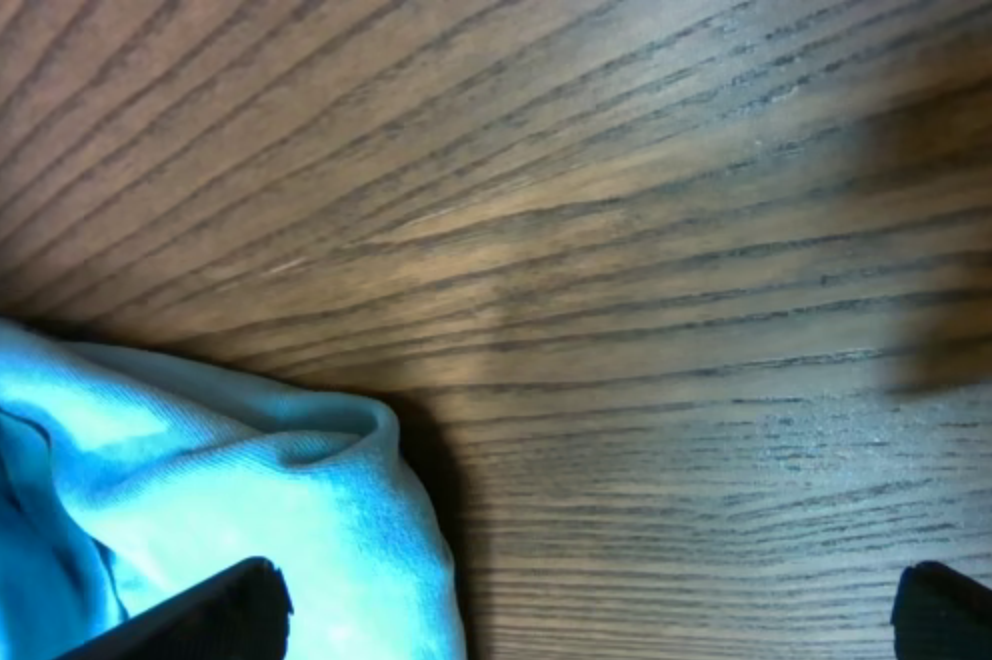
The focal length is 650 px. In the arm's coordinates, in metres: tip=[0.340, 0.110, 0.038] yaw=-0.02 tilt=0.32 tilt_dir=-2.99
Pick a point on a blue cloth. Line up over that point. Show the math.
Blue cloth: at (163, 457)
Spot straight below the gripper: (662, 425)
Offset right in the image ≈ -0.116 m
Offset up in the image ≈ -0.019 m
Image right, in the arm's axes = (cos(yaw), sin(yaw)) = (cos(-0.02), sin(-0.02)) = (1.000, -0.020)
Image up, in the arm's axes = (-sin(yaw), cos(yaw)) = (0.020, 1.000)
Move = offset right × image right + offset up × image up = -0.116 × (1.000, -0.020) + (-0.019) × (0.020, 1.000) = (-0.116, -0.017) m
Target = tip + move = (0.340, 0.110) + (-0.116, -0.017) = (0.224, 0.093) m
Length of the move = √((-0.116)² + (-0.017)²) = 0.117 m
Lined up before the move (within 0.02 m)? 0.117 ≥ 0.02, so no
